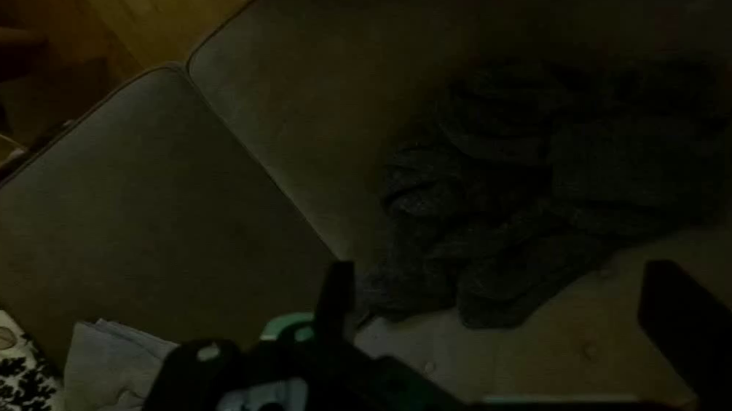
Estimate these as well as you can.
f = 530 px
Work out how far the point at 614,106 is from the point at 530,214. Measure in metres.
Roughly 0.175 metres in a straight line.
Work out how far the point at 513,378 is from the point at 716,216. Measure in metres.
Roughly 0.348 metres in a straight line.
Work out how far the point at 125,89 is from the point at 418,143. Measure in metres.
Roughly 0.461 metres in a straight line.
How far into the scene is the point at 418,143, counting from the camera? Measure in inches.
Roughly 29.2 inches.
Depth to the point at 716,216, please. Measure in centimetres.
66.7 centimetres or so.
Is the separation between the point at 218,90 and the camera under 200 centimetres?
Yes
